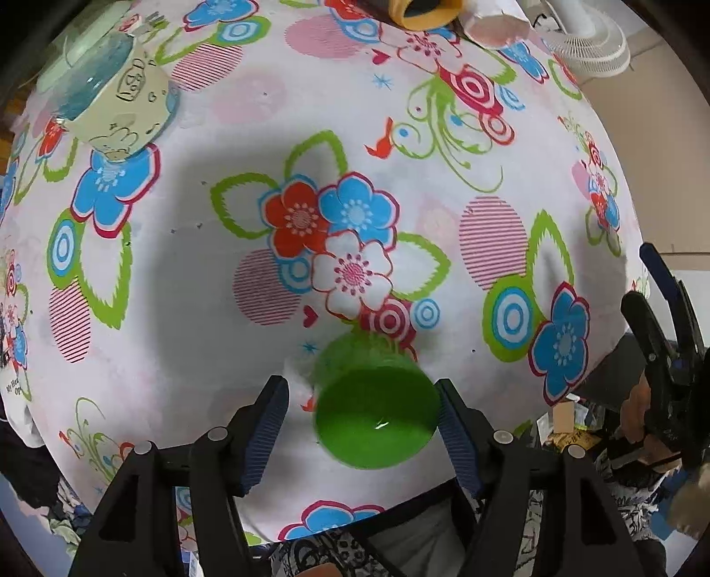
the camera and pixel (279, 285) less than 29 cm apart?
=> Yes.
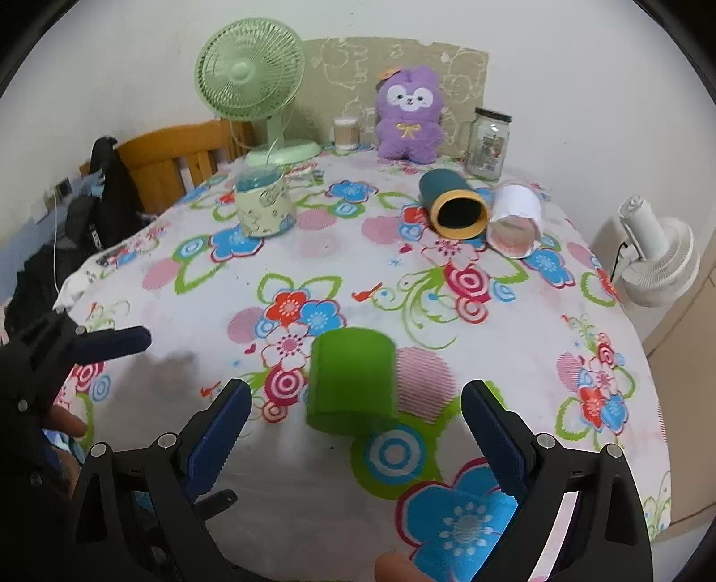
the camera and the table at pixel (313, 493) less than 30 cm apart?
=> Yes.
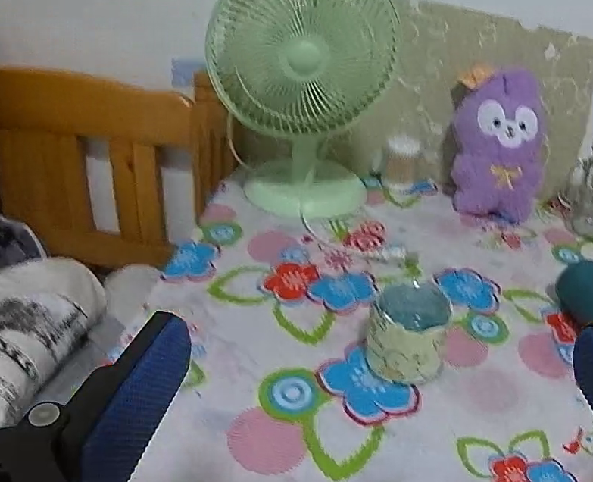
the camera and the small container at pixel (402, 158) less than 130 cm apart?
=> Yes.
